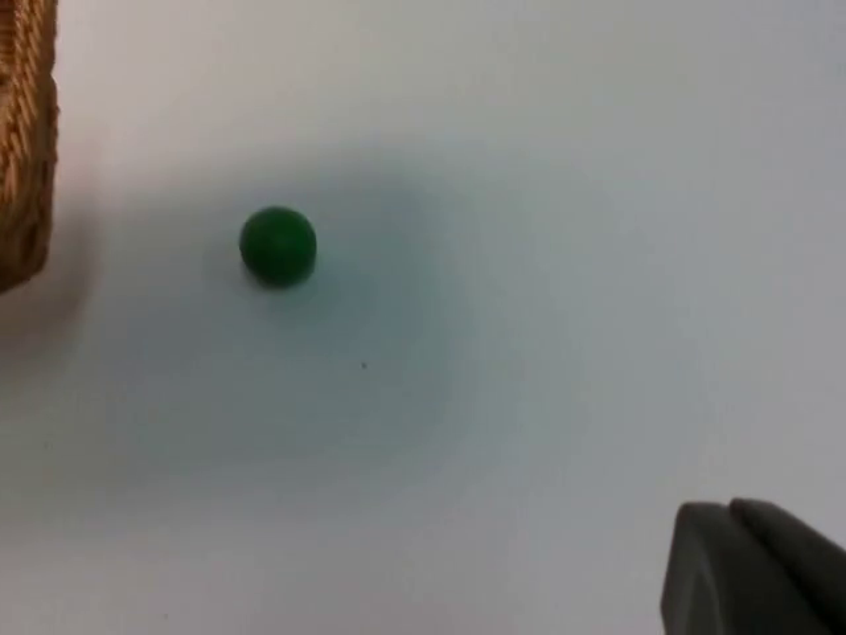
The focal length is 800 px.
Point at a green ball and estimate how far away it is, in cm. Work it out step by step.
Position in the image: (278, 237)
Edges: (278, 208), (278, 286)
Span in the image = 286 − 208 = 78 px
Actual span ≈ 4.4 cm
Distance from the camera = focal length × actual span ÷ span in the image = 800 × 4.4 ÷ 78 = 45.1 cm
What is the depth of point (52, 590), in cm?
37.2
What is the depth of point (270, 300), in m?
0.462
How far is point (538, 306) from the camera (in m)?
0.452
